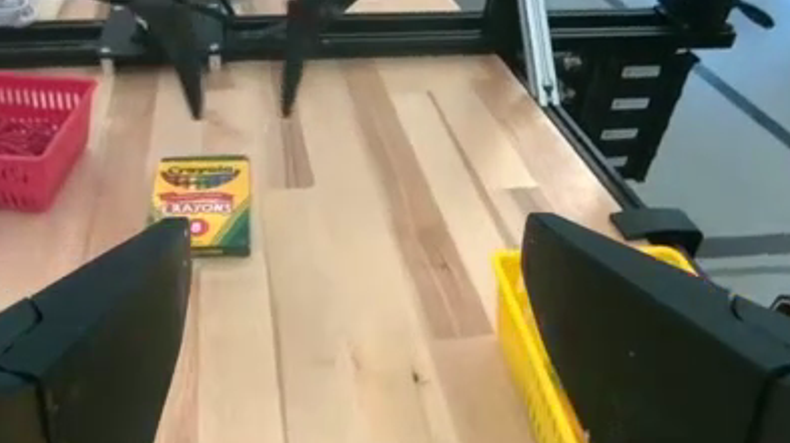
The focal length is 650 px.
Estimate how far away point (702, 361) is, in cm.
6.6
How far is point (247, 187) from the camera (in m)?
0.49
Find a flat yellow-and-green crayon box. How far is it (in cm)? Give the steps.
Location: (203, 199)
Opposite edges: (153, 205), (249, 205)
Size in pixels = 249 - 153 = 96 px
Actual size ≈ 7.0 cm
Distance from the camera = focal length × actual size / size in pixels = 650 × 7.0 / 96 = 47.4 cm
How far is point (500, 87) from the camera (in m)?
0.65
